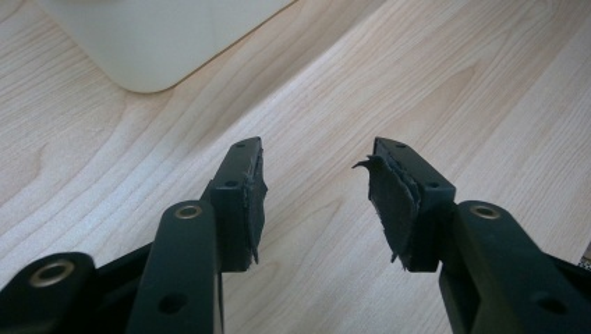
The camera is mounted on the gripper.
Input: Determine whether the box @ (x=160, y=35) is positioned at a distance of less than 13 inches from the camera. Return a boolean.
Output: True
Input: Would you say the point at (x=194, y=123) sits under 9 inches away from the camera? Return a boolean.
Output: True
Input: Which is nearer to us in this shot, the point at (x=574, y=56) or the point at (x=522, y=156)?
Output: the point at (x=522, y=156)
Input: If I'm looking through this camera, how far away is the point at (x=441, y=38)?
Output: 9 inches or so.
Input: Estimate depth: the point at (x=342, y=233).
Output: Estimated at 6 inches.
